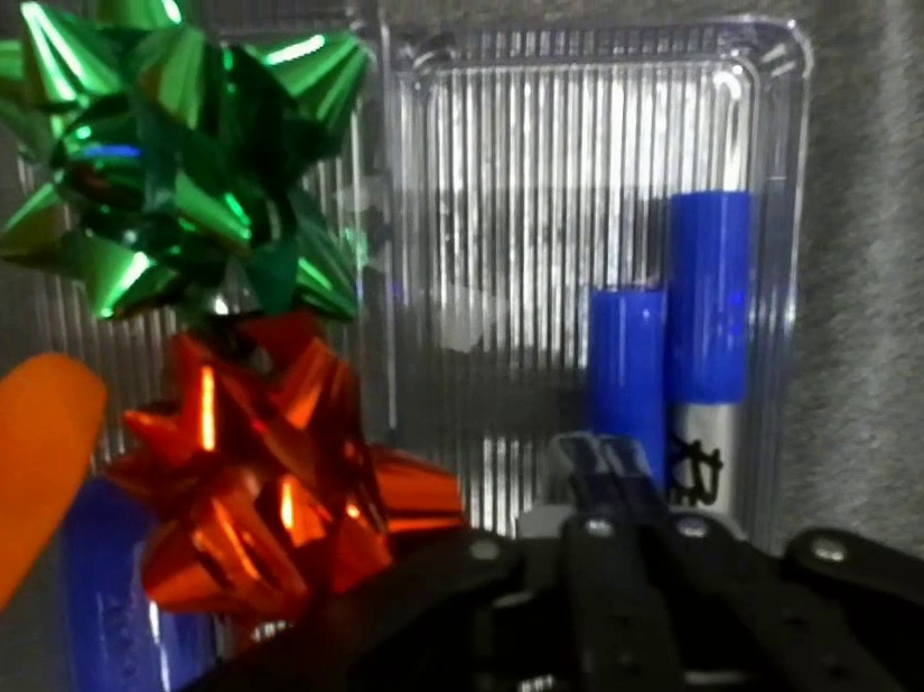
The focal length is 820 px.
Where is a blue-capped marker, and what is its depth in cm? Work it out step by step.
Pixel: (708, 227)
Edges: (667, 352), (748, 353)
Apparent span = √((748 − 667)² + (353 − 352)²) = 81 px
True span ≈ 1.7 cm
Depth = focal length × true span ÷ apparent span = 820 × 1.7 ÷ 81 = 17.2 cm
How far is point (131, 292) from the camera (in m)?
0.129
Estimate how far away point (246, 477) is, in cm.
12.4
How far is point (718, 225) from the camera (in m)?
0.169
